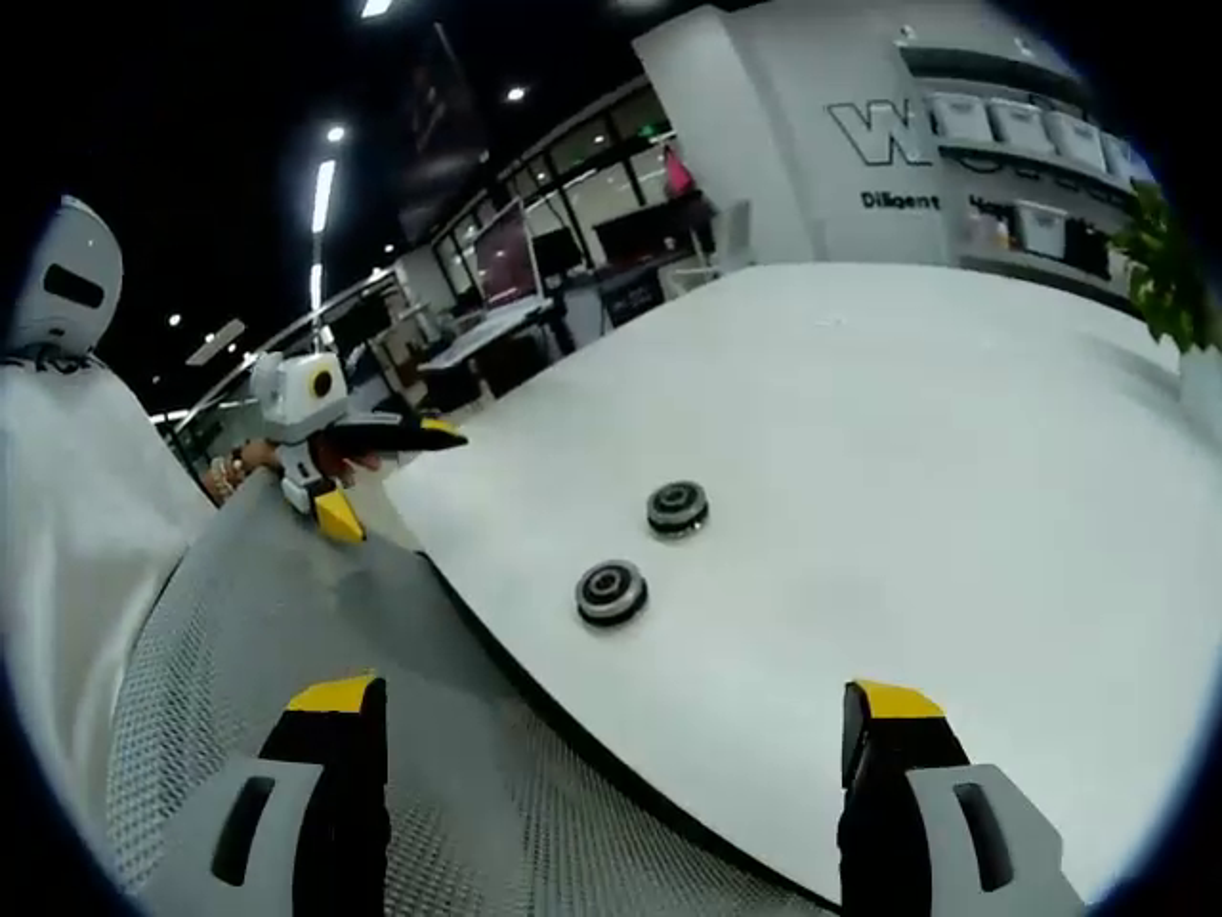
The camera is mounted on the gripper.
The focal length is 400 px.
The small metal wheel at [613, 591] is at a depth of 23 cm.
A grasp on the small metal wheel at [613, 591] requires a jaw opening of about 4 cm.
